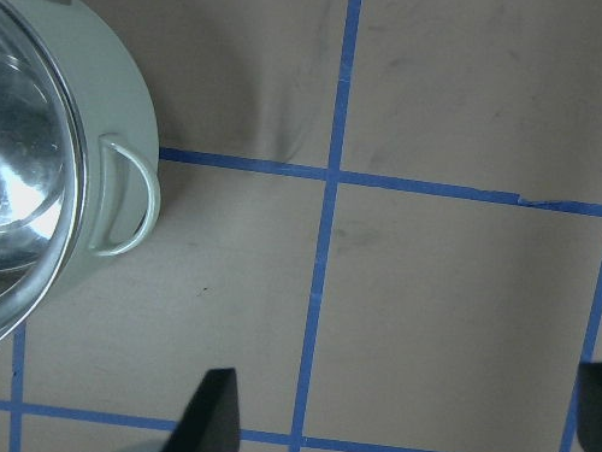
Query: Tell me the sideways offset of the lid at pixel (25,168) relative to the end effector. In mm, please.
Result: For the lid at pixel (25,168): 260 mm left.
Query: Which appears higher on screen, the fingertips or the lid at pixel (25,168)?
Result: In the image, the lid at pixel (25,168) appears higher than the fingertips.
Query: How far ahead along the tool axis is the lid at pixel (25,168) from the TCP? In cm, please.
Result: 25.4 cm ahead.
